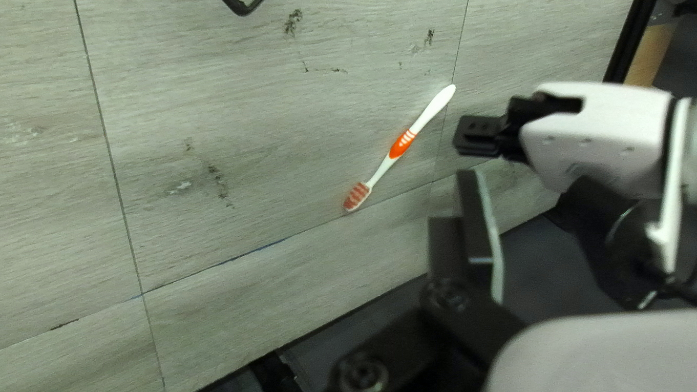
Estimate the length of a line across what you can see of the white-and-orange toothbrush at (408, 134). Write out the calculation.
Physical size ≈ 16.1 cm
Edge pixels: (344, 209), (452, 84)
Size in pixels = sqrt((452 - 344)^2 + (209 - 84)^2) = 165 px
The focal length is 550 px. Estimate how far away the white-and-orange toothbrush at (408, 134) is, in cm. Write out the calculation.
Distance = focal length * physical size / size in pixels = 550 * 16.1 / 165 = 53.7 cm
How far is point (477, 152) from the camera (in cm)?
48.2
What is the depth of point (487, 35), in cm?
53.7
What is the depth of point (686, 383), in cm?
7.3
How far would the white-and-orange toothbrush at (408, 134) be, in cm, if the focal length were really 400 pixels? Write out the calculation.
Distance = focal length * physical size / size in pixels = 400 * 16.1 / 165 = 39.0 cm
